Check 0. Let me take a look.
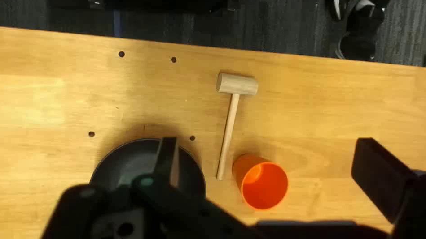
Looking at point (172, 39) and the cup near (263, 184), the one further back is point (172, 39).
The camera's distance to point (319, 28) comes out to 141.5 cm.
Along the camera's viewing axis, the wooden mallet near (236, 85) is 53.2 cm out.
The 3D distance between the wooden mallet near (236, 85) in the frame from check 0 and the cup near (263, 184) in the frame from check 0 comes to 19.0 cm.
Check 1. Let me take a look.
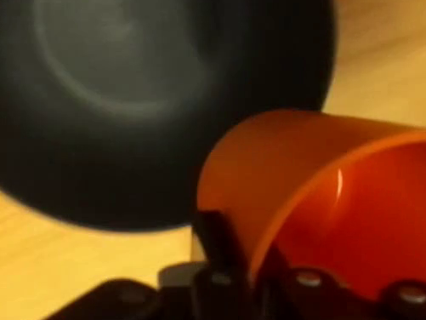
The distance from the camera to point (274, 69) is 28.8 cm.
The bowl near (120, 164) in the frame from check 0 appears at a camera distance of 51.1 cm.
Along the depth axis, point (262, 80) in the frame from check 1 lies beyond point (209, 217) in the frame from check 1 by 13.3 cm.
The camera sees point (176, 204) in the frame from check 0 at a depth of 9.5 cm.
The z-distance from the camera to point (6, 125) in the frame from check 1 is 29.1 cm.
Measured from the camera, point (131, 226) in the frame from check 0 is 11.4 cm away.
